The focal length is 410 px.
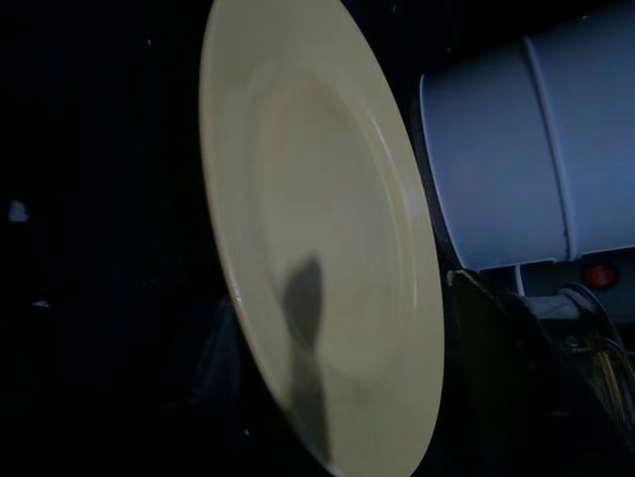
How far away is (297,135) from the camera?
164 millimetres

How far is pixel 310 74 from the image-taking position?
174mm

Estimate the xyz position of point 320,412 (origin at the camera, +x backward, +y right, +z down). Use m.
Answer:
(-0.116, 0.000, 0.051)

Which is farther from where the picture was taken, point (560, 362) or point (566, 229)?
point (566, 229)

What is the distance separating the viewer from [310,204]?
0.532ft

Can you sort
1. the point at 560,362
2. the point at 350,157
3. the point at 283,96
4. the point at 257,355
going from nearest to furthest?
the point at 560,362, the point at 257,355, the point at 283,96, the point at 350,157

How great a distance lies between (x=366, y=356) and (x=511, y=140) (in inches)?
7.35

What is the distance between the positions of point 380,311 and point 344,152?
0.081m

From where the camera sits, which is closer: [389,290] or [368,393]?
[368,393]

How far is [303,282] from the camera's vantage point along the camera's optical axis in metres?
0.144

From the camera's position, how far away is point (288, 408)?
0.095m

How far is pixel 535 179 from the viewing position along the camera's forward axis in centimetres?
26.7

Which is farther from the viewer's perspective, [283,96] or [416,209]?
[416,209]

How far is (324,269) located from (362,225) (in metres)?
0.053

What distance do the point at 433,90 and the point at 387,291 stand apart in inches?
7.04

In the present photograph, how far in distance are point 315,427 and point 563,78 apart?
26.7 centimetres

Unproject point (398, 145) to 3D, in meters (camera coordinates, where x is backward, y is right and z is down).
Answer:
(-0.245, 0.047, -0.055)

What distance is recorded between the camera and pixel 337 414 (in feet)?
0.414

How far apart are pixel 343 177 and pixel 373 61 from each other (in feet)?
0.239

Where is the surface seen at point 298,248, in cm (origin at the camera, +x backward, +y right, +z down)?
(-14.4, -0.8, 0.4)

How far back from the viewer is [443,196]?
0.295 m

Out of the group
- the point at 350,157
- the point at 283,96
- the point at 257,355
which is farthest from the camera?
the point at 350,157

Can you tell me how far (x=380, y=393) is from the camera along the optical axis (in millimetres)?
164
